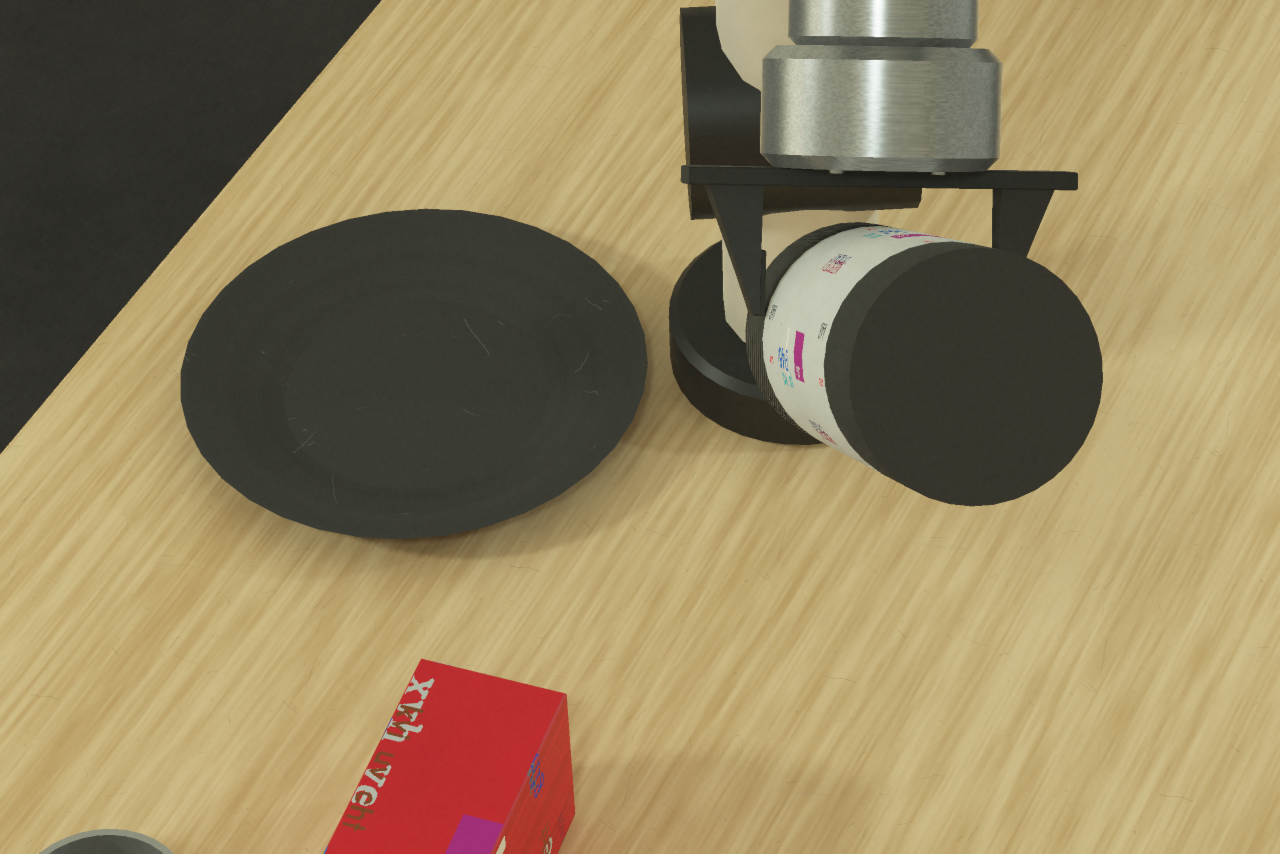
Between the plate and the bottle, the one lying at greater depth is the plate.
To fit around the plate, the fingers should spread 22 centimetres.
